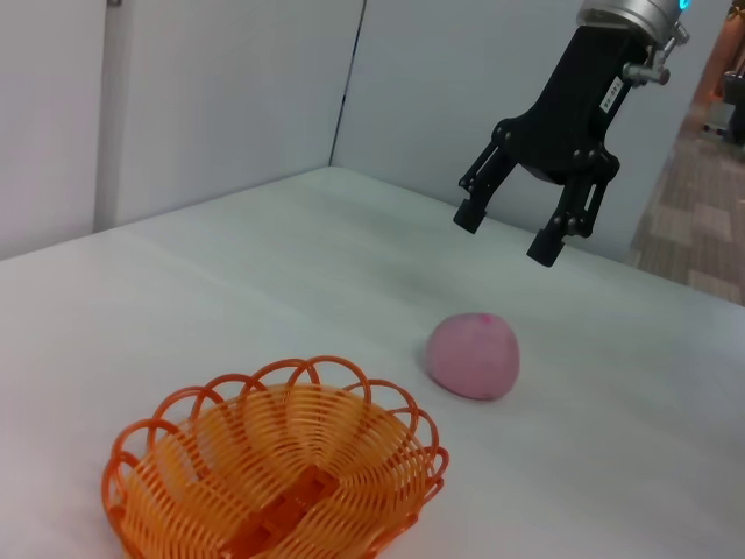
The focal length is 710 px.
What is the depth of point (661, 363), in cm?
60.0
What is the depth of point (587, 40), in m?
0.444
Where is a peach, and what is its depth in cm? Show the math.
Pixel: (472, 355)
Opposite edges: (423, 356), (519, 356)
Apparent size = 519 - 423 = 96 px
True size ~ 6.5 cm
Depth = focal length * true size / apparent size = 710 * 6.5 / 96 = 48.1 cm
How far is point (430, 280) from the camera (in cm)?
65.3
